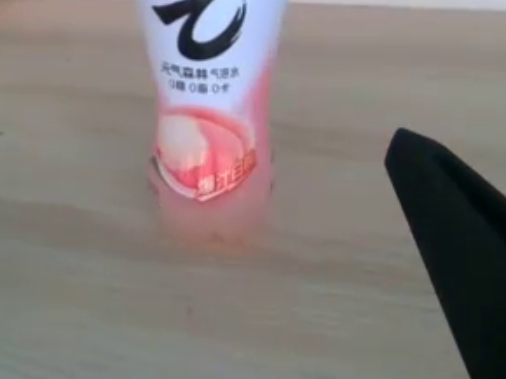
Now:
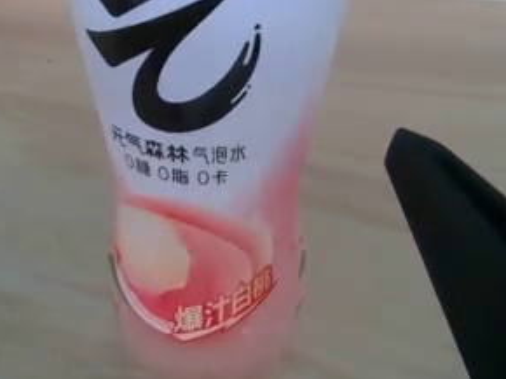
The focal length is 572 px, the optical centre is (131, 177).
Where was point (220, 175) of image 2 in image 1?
[225, 86]
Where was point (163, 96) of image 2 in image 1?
[194, 39]
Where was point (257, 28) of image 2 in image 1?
[244, 0]
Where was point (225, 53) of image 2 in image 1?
[228, 14]
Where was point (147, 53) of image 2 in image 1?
[187, 16]
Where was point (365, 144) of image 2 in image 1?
[314, 107]
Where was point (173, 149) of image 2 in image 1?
[199, 71]
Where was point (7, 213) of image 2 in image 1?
[56, 161]
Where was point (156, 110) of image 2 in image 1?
[189, 48]
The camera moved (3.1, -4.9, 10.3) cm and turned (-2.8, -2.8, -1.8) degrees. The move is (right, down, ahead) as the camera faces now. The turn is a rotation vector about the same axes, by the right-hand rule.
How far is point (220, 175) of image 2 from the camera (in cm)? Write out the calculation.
In image 1: (225, 86)
Lens distortion: small
With the camera's turn undone = (225, 86) rotated by (2.8, 2.8, 1.8) degrees = (258, 60)
Parallax in y = 60 - 175 = -115 px
Pixels from centre = 60 - 177 = -117 px
Depth = (focal length * move down - pixels from centre * move ahead) / parallax = (572 * (-4.9) - (-117) * 10.3) / (-115) = (-2802.8 - (-1205.1)) / (-115) = -1597.7 / (-115) = 13.9 cm
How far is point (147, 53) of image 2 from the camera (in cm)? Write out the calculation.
In image 1: (187, 16)
Lens distortion: small
With the camera's turn undone = (187, 16) rotated by (2.8, 2.8, 1.8) degrees = (222, -13)
Parallax in x = 222 - 147 = 75 px
Pixels from centre = 222 - 131 = 91 px
Depth = (focal length * move right - pixels from centre * move ahead) / parallax = (572 * 3.1 - 91 * 10.3) / 75 = (1773.2 - 937.3) / 75 = 835.9 / 75 = 11.1 cm
